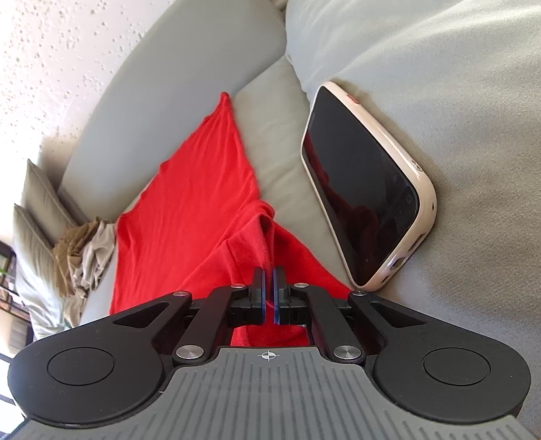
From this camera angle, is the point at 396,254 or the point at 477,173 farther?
the point at 396,254

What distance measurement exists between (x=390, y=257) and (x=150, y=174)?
63.8cm

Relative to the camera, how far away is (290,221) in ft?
0.73

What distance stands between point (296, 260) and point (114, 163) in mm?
675

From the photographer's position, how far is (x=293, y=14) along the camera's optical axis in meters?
0.33

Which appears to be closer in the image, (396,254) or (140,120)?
(396,254)

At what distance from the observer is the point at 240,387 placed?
48mm

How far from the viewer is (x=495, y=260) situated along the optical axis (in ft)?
0.24

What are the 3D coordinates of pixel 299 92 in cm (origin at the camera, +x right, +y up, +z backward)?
(3.9, 17.2, -33.2)

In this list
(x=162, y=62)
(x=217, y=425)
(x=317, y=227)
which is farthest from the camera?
(x=162, y=62)

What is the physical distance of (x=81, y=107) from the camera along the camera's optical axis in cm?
63.0

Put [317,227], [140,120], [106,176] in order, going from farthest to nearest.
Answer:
[106,176], [140,120], [317,227]

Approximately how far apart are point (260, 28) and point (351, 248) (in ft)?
1.44

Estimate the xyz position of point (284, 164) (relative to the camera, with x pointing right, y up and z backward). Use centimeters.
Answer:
(1.4, 5.6, -26.8)

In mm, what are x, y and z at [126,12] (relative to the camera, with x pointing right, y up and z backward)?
(-362, 513, -438)

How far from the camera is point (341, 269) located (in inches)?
6.80

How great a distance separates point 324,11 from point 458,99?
22.6 cm

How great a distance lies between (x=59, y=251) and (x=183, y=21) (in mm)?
813

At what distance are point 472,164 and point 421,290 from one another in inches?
2.51

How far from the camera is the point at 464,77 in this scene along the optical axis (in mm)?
89

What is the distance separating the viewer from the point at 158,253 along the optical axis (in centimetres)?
36.9

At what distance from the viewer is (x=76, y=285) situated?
0.64 meters
